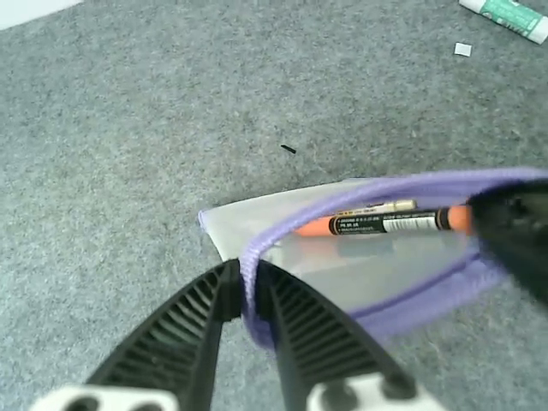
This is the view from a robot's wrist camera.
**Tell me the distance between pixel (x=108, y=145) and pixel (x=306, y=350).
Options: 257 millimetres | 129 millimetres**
257 millimetres

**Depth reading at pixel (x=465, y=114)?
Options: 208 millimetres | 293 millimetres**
293 millimetres

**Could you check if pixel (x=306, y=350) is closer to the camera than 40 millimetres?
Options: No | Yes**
No

